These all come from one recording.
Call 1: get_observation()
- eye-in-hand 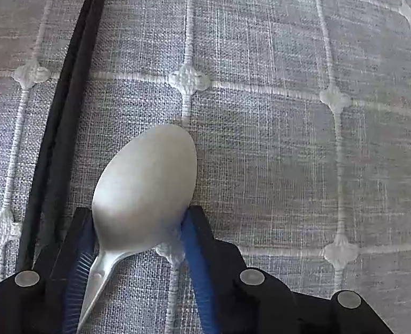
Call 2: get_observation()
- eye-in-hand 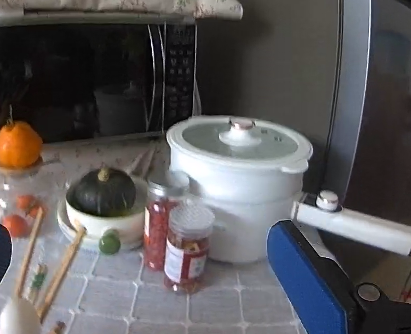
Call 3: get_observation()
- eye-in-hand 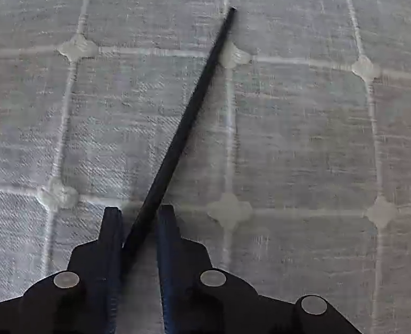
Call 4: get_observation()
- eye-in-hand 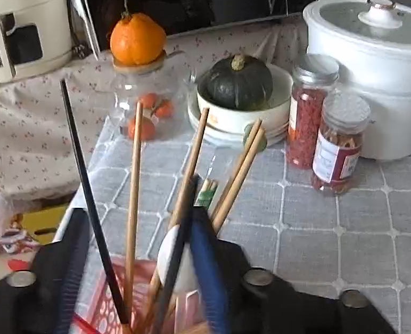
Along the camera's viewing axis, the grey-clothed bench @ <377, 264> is 32 centimeters out.
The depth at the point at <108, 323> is 23 centimeters.
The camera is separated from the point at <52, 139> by 62 centimeters.
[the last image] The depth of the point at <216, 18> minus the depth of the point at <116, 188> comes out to 12 centimeters.
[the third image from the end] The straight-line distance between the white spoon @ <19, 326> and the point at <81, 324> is 18 centimeters.
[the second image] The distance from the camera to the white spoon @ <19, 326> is 19 centimeters.
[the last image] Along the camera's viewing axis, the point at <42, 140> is 61 centimeters out.
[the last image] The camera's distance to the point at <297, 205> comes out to 40 centimeters.
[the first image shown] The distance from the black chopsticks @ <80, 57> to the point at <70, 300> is 10 centimeters.
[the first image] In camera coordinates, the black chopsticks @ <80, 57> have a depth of 13 centimeters.
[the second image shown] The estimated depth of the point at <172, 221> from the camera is 40 centimeters.
